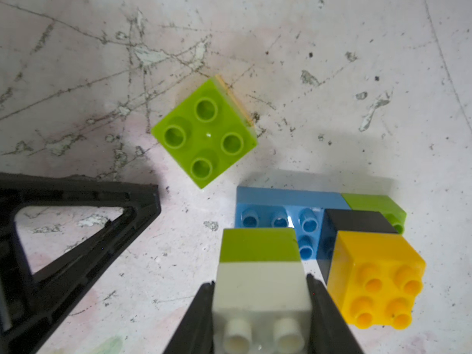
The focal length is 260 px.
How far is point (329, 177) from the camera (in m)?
0.156
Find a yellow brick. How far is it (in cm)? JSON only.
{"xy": [377, 267], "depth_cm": 10.3}
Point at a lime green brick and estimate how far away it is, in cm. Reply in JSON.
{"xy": [206, 132], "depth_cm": 10.4}
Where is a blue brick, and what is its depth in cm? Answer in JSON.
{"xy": [267, 208], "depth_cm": 13.6}
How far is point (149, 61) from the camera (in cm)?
13.1
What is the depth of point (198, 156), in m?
0.105
